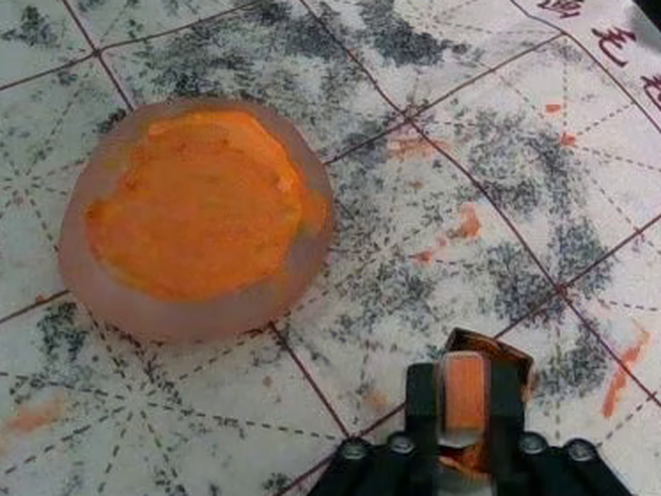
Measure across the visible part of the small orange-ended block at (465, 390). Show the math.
Actual size ≈ 1.7 cm
Endpoints: (465, 353), (465, 434)
Size in the image = 434 - 353 = 81 px
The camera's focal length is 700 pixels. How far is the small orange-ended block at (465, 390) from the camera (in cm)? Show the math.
Distance = focal length × actual size / size in the image = 700 × 1.7 / 81 = 14.7 cm
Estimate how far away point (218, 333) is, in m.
0.231
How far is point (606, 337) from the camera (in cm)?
26.6
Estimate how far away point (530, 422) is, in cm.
24.2
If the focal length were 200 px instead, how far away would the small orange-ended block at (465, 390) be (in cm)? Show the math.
Distance = focal length × actual size / size in the image = 200 × 1.7 / 81 = 4.2 cm
